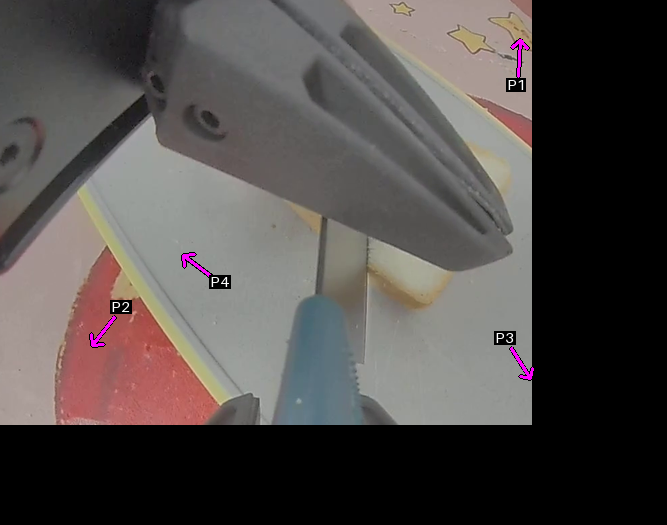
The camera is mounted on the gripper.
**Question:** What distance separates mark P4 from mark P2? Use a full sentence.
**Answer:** A straight line from mark P4 to mark P2 would be 49 millimeters long.

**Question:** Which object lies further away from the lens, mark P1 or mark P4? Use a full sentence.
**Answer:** Checking mark P1 against mark P4, the farther from the camera turns out to be mark P1.

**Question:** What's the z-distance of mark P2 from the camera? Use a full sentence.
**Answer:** Looking through the camera, mark P2 is about 119 millimeters away.

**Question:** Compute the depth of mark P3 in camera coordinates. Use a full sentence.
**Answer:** The photo places mark P3 at a depth of 107 millimeters.

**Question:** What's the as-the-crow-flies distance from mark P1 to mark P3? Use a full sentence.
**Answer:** The distance from mark P1 to mark P3 is 271 millimeters.

